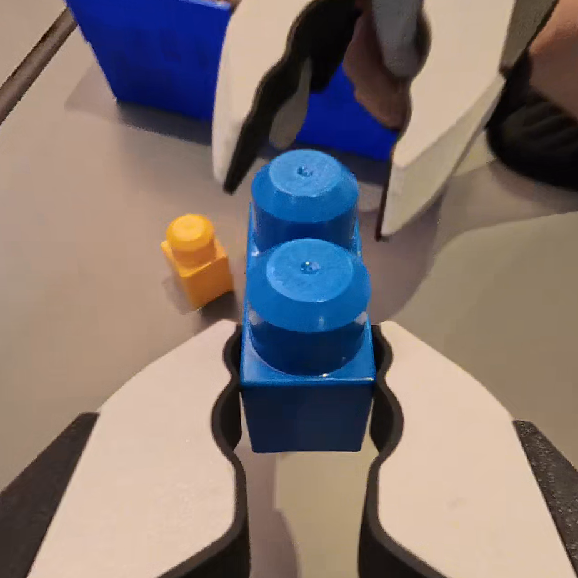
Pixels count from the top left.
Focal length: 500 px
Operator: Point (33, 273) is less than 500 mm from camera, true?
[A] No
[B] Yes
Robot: B
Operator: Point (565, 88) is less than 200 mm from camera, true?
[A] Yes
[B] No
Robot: B
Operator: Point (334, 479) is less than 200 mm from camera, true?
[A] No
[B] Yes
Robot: A
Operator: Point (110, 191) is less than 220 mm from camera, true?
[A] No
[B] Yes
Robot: A
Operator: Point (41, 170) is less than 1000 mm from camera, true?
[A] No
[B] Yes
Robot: B
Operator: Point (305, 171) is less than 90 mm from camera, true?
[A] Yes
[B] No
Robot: B
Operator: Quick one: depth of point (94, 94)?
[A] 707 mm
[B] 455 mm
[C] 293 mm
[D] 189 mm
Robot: B
